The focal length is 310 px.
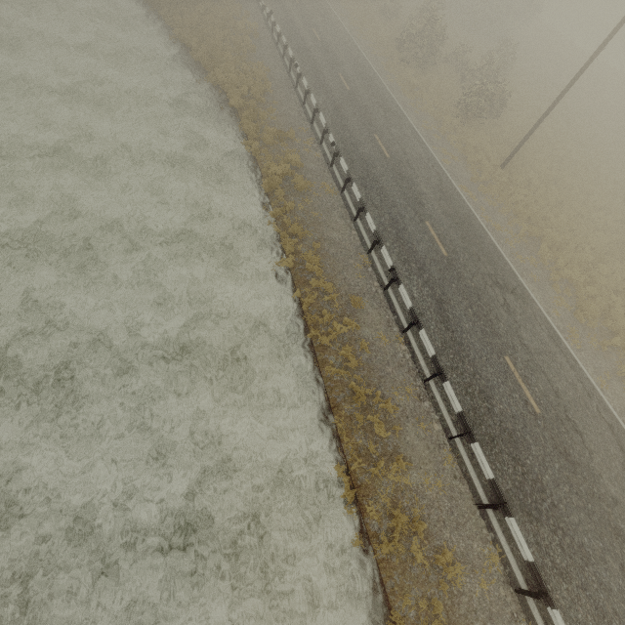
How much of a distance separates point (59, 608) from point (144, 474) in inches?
115

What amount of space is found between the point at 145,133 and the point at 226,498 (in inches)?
677

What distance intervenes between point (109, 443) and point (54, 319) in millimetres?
4692

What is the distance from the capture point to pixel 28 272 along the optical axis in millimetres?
10984

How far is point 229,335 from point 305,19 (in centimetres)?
3004

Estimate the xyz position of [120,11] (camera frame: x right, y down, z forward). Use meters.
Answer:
(-13.37, -20.98, 21.77)

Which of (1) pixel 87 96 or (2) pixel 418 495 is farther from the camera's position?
(1) pixel 87 96

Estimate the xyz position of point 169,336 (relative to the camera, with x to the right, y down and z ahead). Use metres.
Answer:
(-4.95, 0.83, 10.81)

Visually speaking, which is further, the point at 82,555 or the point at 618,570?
the point at 618,570

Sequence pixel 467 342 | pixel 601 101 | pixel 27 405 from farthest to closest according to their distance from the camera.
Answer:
pixel 601 101
pixel 467 342
pixel 27 405

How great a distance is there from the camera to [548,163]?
22297 mm

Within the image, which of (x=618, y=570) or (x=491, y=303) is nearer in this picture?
(x=618, y=570)

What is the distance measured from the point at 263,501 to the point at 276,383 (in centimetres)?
347

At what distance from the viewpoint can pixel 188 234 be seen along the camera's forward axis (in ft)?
43.5

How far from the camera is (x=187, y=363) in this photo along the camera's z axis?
10453 millimetres

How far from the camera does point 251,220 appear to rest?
14.3 meters

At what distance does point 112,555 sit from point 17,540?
2226mm

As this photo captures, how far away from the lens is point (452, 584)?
27.4ft

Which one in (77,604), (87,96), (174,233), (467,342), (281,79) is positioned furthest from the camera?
(281,79)

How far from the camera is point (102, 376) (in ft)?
31.9

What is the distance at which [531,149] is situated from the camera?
23141mm

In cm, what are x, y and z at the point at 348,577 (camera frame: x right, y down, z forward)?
(96, 711, 838)

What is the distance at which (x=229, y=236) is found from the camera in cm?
1360
